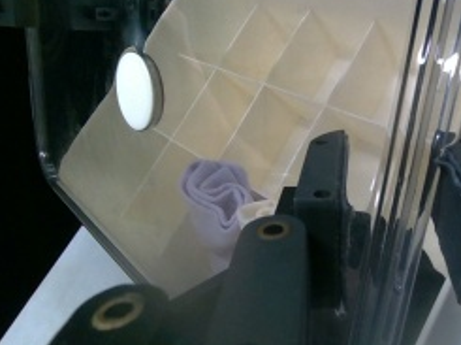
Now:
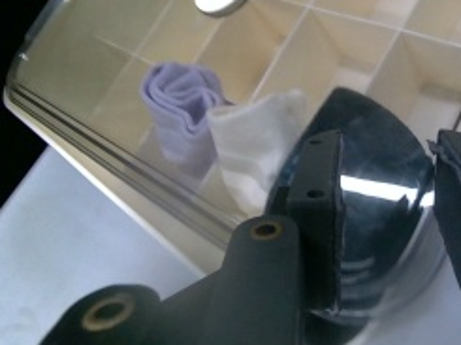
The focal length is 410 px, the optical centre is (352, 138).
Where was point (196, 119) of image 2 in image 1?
[228, 215]
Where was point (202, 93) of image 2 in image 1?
[232, 189]
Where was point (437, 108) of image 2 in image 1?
hidden
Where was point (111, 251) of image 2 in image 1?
hidden
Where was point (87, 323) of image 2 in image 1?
on the gripper
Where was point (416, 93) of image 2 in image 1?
hidden
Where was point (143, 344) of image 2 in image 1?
on the gripper
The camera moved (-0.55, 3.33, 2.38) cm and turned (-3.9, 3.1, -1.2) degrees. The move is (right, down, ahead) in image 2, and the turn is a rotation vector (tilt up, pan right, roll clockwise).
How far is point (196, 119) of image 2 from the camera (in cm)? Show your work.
In image 1: (228, 215)
Lens distortion: small
Without the rotation = (228, 215) rotated by (3.9, -3.1, 1.2) degrees = (203, 185)
Shift in y = 185 - 119 = 66 px
Pixels from centre = 185 - 138 = 47 px
Depth = (focal length · move down - pixels from centre · move ahead) / shift = (410 · 3.33 - 47 · 2.38) / 66 = (1365.3 - 111.86) / 66 = 1253.44 / 66 = 19.0 cm
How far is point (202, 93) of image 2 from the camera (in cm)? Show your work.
In image 1: (232, 189)
Lens distortion: small
Without the rotation = (232, 189) rotated by (3.9, -3.1, 1.2) degrees = (208, 159)
Shift in y = 159 - 93 = 66 px
Pixels from centre = 159 - 138 = 21 px
Depth = (focal length · move down - pixels from centre · move ahead) / shift = (410 · 3.33 - 21 · 2.38) / 66 = (1365.3 - 49.98) / 66 = 1315.32 / 66 = 19.9 cm
